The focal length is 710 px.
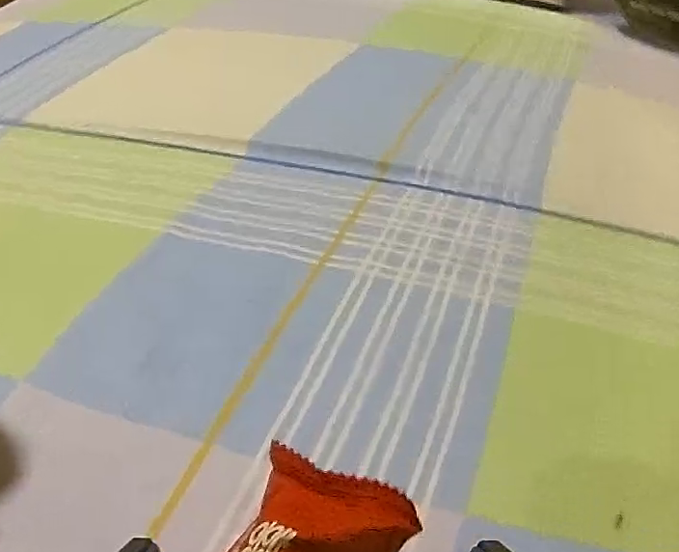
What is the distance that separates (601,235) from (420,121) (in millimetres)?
126

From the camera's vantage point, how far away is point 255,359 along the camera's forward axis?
232mm

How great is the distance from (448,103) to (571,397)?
0.747 feet

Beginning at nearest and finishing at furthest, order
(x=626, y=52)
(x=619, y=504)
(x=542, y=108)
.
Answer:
(x=619, y=504) < (x=542, y=108) < (x=626, y=52)

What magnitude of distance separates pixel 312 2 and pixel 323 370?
0.42 m

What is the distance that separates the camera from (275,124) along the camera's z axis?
14.80 inches

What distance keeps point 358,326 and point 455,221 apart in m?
0.08

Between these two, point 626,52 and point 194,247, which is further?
point 626,52

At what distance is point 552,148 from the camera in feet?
1.20

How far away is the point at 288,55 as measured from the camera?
0.46 meters

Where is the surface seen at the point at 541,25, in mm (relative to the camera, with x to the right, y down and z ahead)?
(163, -206, 547)

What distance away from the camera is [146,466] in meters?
0.19

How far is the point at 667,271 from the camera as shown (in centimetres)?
28.2

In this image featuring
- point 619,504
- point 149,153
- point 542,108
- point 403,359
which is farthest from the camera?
point 542,108

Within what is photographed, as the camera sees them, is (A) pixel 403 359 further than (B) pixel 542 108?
No

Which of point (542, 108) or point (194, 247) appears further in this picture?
point (542, 108)

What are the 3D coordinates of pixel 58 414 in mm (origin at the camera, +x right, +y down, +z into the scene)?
(-87, 41, 208)

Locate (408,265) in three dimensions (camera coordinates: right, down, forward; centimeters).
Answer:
(2.6, -0.4, 27.8)

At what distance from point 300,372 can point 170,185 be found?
0.14 m

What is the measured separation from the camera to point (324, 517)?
0.429 ft

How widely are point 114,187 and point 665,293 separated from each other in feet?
0.80

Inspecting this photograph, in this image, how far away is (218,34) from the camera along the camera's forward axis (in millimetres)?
503

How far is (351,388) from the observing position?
8.76 inches
